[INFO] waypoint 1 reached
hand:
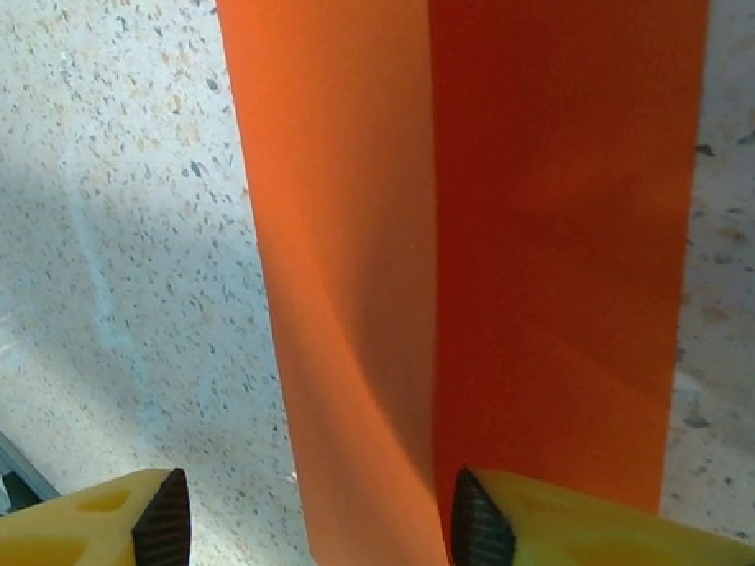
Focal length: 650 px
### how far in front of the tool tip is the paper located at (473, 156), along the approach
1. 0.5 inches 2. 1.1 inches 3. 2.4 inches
2.

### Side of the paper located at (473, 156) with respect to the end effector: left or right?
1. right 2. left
1.

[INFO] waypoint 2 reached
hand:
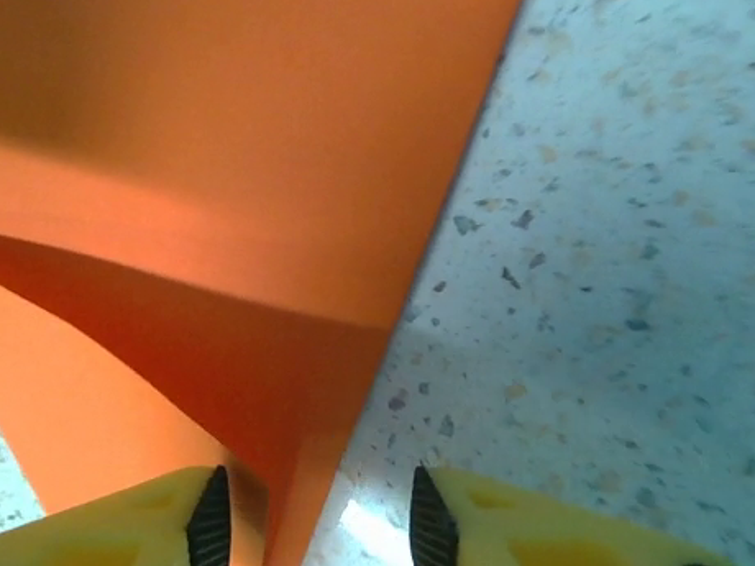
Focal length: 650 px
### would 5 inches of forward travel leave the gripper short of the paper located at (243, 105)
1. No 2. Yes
1.

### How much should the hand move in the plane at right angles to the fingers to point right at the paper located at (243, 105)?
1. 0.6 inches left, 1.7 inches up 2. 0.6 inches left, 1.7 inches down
1.

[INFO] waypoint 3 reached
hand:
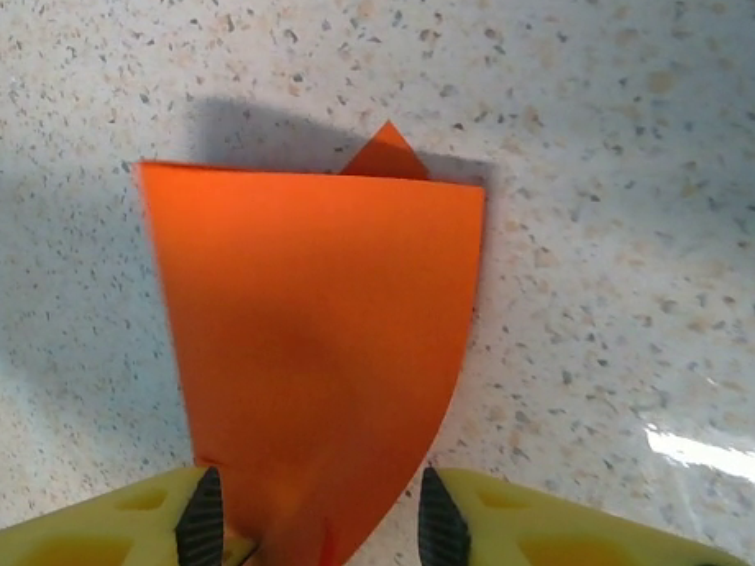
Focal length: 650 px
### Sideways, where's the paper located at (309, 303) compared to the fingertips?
0.1 inches left

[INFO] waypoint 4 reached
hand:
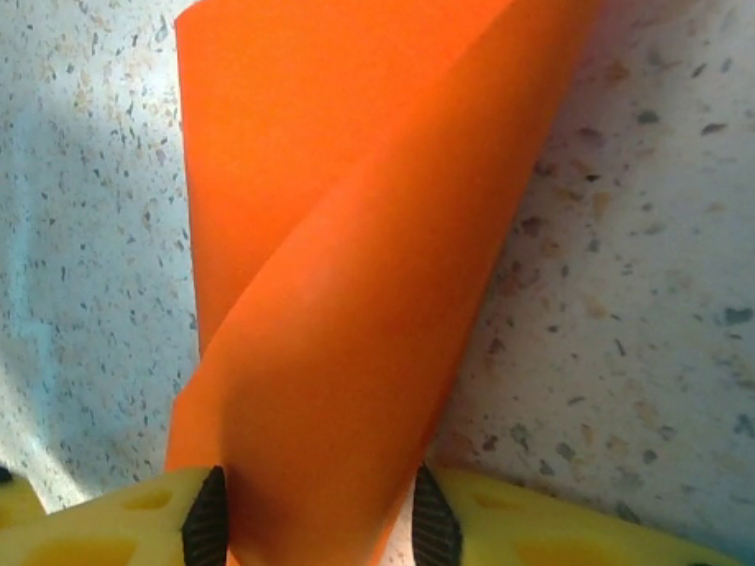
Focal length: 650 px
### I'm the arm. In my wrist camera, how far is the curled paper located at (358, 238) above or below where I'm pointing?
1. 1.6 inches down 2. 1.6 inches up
2.

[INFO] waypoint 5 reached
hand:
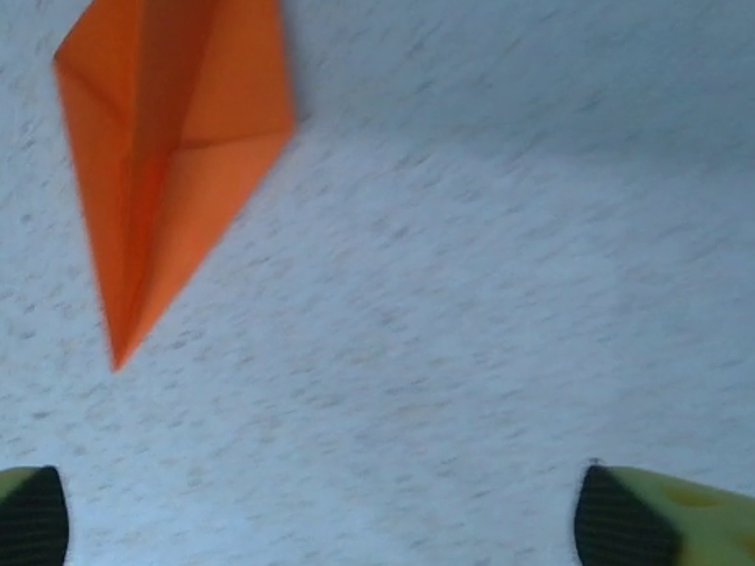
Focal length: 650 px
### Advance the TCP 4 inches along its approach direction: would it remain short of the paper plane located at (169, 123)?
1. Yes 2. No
1.

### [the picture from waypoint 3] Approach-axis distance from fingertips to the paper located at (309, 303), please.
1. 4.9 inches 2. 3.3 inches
2.

